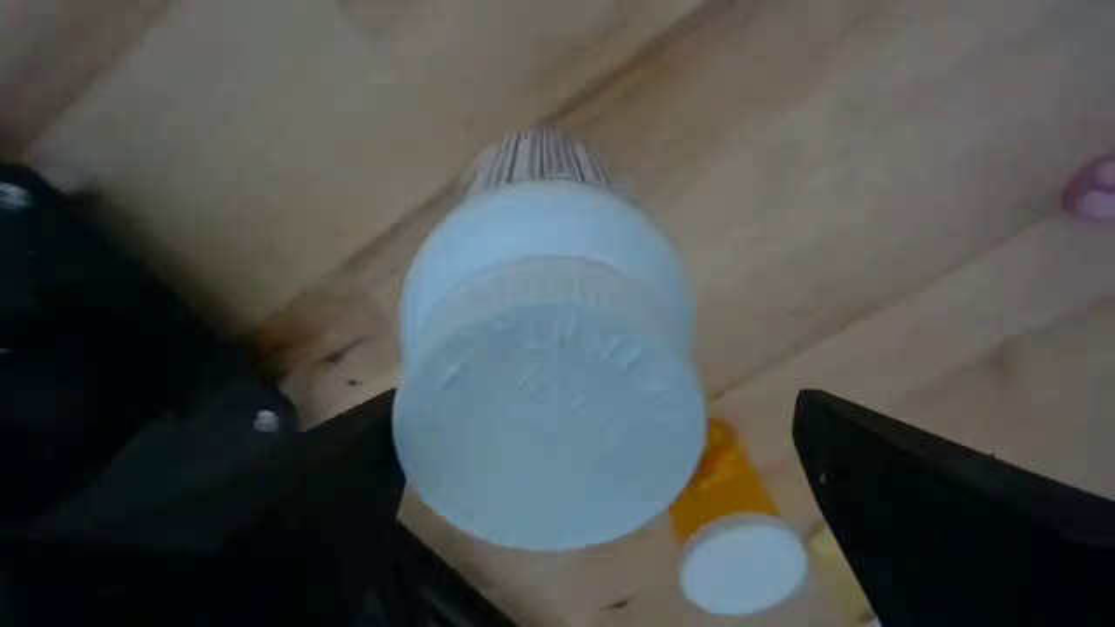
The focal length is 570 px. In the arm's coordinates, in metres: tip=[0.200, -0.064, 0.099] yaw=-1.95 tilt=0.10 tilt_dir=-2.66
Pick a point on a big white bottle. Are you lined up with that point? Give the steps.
Big white bottle: pixel (549, 391)
Spot straight below the gripper: (613, 417)
Offset right in the picture ≈ -0.014 m
Offset up in the picture ≈ 0.018 m
Picture right, in the arm's axes = (cos(yaw), sin(yaw)) = (cos(-1.95), sin(-1.95)) = (-0.370, -0.929)
Picture up, in the arm's axes = (-sin(yaw), cos(yaw)) = (0.929, -0.370)
Move = offset right · picture right + offset up · picture up = -0.014 · (-0.370, -0.929) + 0.018 · (0.929, -0.370) = (0.022, 0.006) m
New position = tip + move = (0.200, -0.064) + (0.022, 0.006) = (0.222, -0.058) m
Length of the move = √(0.022² + 0.006²) = 0.023 m
Lined up (within 0.02 m)? 0.023 ≥ 0.02, so no
